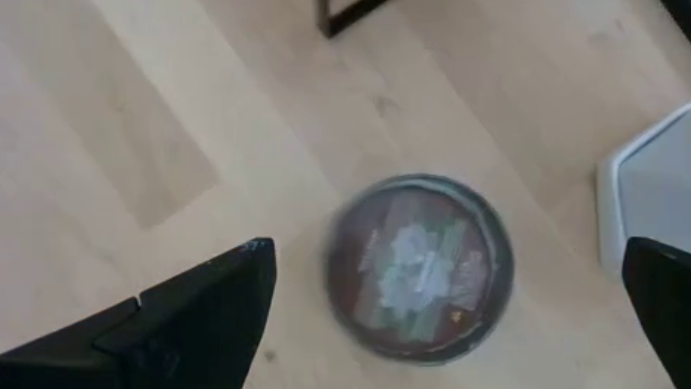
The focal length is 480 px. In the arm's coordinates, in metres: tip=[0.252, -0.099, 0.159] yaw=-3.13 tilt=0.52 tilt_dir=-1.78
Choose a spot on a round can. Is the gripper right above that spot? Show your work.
Round can: at (421, 286)
Where the gripper would land: (400, 253)
Gap right in the picture ≈ 0.010 m
Gap up in the picture ≈ -0.014 m
Picture right, in the arm's axes = (cos(yaw), sin(yaw)) = (cos(-3.13), sin(-3.13)) = (-1.000, -0.012)
Picture up, in the arm's axes = (-sin(yaw), cos(yaw)) = (0.012, -1.000)
Move = gap right * picture right + gap up * picture up = 0.010 * (-1.000, -0.012) + (-0.014) * (0.012, -1.000) = (-0.010, 0.014) m
Target = tip + move = (0.252, -0.099) + (-0.010, 0.014) = (0.242, -0.085) m
Length of the move = sqrt((-0.010)^2 + 0.014^2) = 0.017 m
Lined up (within 0.02 m)? 0.017 < 0.02, so yes
